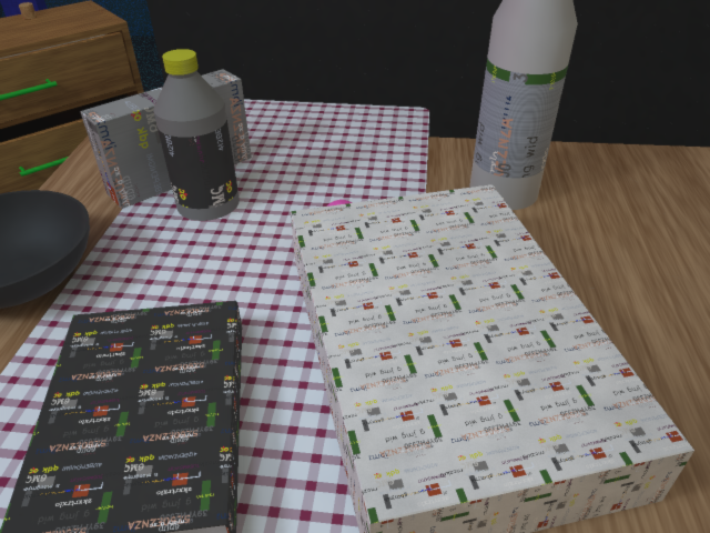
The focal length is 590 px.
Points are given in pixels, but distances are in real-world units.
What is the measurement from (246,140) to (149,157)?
0.12 metres

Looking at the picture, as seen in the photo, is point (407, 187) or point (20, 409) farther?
point (407, 187)

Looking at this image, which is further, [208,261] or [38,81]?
[38,81]

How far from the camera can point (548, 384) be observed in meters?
0.38

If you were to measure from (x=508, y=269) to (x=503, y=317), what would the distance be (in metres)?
0.06

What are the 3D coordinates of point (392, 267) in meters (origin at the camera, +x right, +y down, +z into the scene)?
(0.030, 0.000, 0.473)

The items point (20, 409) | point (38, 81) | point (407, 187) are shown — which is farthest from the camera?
point (38, 81)

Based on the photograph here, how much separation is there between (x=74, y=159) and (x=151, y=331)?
375 mm

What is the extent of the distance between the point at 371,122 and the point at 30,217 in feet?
1.40

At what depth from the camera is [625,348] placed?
0.48 metres

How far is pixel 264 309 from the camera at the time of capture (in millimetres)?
521

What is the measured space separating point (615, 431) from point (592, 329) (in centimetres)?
8.5

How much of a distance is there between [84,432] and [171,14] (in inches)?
30.92

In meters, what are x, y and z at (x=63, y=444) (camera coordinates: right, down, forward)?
(-0.188, 0.115, 0.381)

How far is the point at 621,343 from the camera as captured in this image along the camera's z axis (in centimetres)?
48.9

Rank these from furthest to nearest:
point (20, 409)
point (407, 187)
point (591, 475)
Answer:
point (407, 187) > point (20, 409) > point (591, 475)

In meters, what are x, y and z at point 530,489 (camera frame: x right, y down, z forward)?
(0.098, 0.124, 0.329)

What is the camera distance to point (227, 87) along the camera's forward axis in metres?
0.65

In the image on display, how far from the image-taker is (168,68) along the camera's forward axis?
541 mm

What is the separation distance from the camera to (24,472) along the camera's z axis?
366mm

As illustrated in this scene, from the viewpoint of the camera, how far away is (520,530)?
36.1 centimetres

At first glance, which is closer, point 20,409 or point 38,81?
point 20,409

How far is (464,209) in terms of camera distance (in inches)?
21.03
